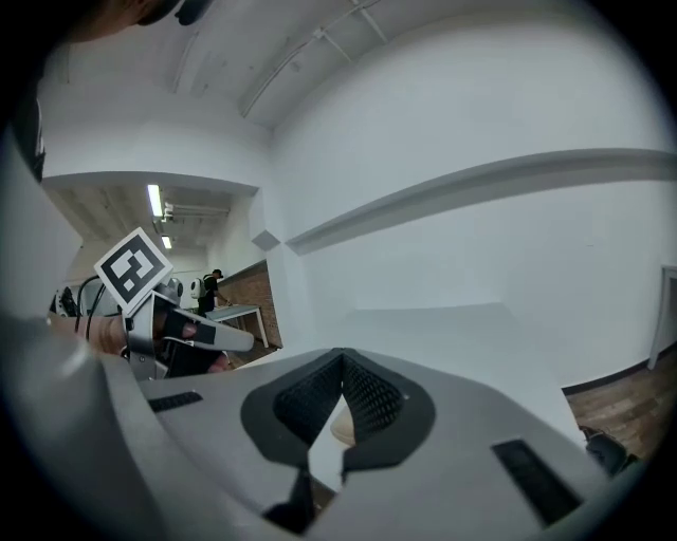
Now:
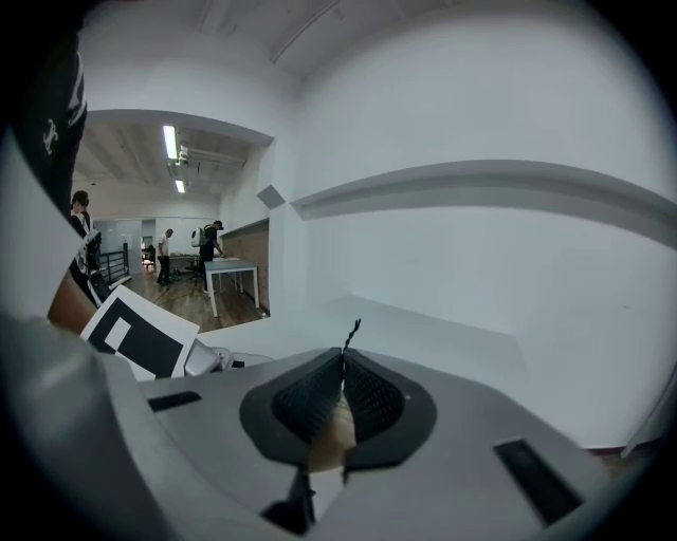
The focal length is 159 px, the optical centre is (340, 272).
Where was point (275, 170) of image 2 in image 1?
[267, 216]
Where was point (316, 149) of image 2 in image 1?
[300, 193]
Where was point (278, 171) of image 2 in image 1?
[270, 216]
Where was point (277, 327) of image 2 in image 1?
[308, 346]
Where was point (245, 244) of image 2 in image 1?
[242, 288]
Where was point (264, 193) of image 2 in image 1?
[259, 238]
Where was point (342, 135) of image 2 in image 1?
[320, 179]
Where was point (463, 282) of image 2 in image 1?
[446, 273]
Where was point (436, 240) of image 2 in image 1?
[415, 247]
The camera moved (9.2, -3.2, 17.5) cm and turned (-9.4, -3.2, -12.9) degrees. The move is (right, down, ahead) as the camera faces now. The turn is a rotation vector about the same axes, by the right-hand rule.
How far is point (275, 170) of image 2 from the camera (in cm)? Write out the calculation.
In image 1: (267, 216)
Lens distortion: too large to triangulate
Depth by eye: about 128.0 cm
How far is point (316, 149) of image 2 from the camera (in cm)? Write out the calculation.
In image 1: (300, 193)
Lens distortion: too large to triangulate
Depth by eye: about 112.2 cm
